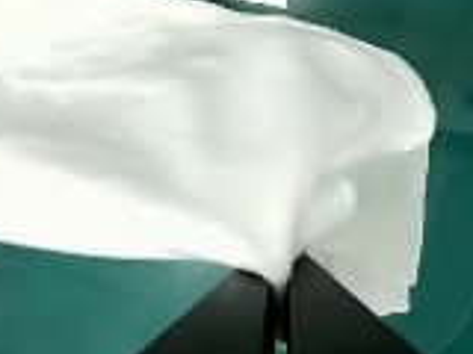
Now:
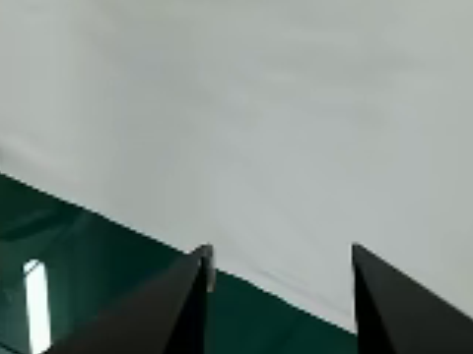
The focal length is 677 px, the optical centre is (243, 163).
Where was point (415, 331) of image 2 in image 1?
on the gripper
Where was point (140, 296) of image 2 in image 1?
on the gripper
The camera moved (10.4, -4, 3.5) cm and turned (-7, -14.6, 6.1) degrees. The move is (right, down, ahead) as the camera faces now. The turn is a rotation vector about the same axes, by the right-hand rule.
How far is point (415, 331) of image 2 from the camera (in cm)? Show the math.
Match in image 1: it moves with the camera, so can't triangulate
Depth ≈ 12.5 cm
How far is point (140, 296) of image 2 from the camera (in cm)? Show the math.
Match in image 1: it moves with the camera, so can't triangulate
Depth ≈ 13.4 cm
